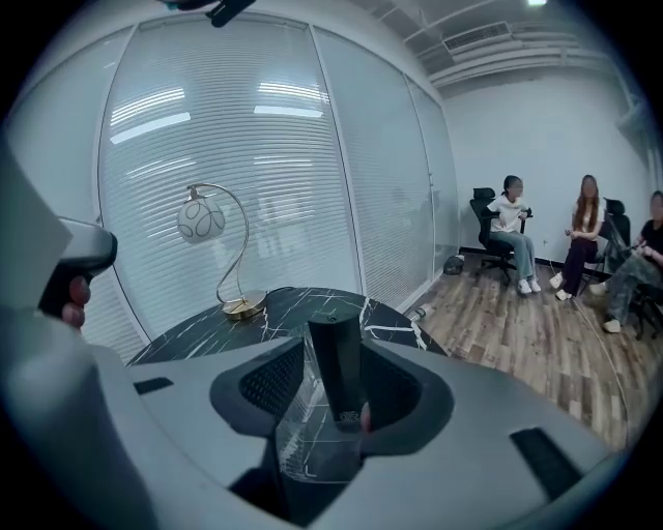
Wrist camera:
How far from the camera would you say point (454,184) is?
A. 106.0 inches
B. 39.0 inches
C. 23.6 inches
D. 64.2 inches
D.
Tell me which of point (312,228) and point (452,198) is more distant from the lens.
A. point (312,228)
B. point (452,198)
B.
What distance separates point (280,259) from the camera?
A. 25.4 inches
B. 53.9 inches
A.
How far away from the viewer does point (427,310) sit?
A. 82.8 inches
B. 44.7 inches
B.
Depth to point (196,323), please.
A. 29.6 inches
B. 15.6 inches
B.
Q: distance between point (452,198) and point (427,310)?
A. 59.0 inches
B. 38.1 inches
A.
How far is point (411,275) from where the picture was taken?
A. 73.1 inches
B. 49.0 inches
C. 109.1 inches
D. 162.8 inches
B.
